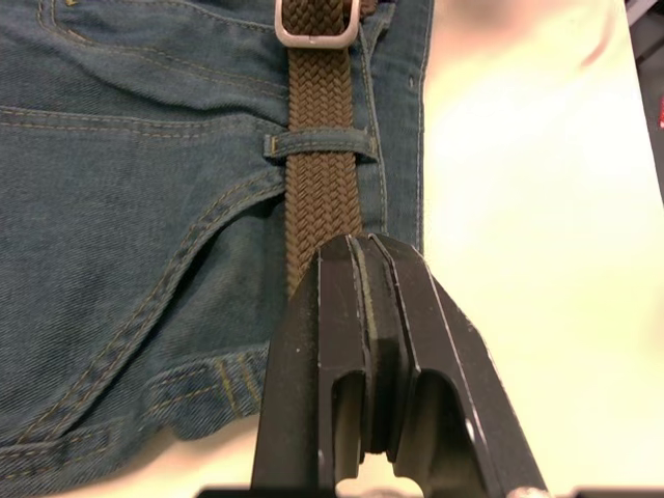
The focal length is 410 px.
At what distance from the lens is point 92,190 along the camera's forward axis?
16.9 cm

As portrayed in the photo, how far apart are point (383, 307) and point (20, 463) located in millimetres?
133

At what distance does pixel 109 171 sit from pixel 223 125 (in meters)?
0.053

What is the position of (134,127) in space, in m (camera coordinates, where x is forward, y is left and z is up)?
(0.184, 0.089, 0.054)

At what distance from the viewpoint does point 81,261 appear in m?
0.155

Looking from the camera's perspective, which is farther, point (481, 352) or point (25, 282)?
point (25, 282)

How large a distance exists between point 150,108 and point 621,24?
0.372 m

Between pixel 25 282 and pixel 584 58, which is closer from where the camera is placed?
pixel 25 282

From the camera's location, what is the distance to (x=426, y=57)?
0.254m

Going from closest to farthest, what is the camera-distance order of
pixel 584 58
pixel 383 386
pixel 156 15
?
pixel 383 386
pixel 156 15
pixel 584 58

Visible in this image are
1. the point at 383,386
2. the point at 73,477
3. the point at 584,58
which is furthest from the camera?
the point at 584,58

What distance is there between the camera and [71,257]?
0.509ft

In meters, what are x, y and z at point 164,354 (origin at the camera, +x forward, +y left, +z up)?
(0.136, 0.056, -0.036)

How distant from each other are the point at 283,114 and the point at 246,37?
0.180ft

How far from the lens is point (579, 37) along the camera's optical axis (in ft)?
1.025

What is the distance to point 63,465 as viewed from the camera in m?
0.128

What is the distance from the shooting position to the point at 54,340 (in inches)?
5.52

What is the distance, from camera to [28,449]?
0.126 metres

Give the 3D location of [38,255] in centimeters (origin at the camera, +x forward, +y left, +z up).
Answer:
(15.5, 11.1, -0.3)

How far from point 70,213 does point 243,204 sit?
0.070 m

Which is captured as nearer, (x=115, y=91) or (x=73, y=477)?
(x=73, y=477)

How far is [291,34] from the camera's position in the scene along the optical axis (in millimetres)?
193

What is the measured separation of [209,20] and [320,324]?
0.212 m
